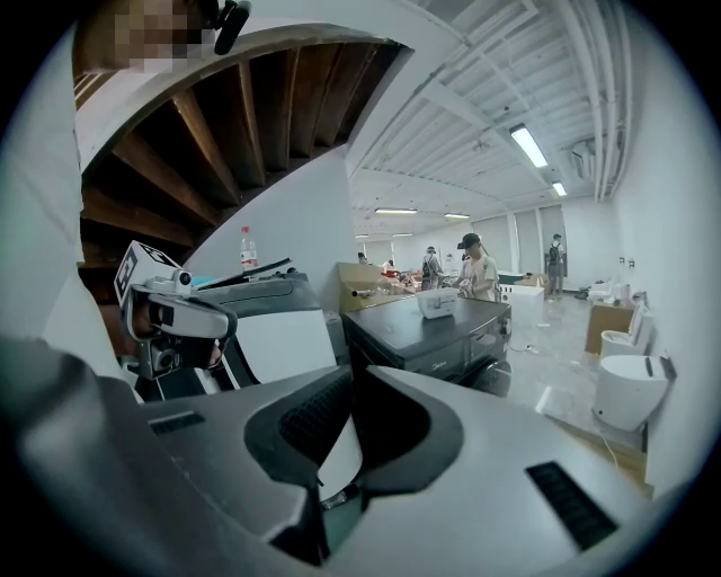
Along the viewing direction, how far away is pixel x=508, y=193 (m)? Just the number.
3.23
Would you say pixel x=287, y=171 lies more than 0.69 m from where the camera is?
yes
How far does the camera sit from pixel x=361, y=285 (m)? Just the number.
1.66
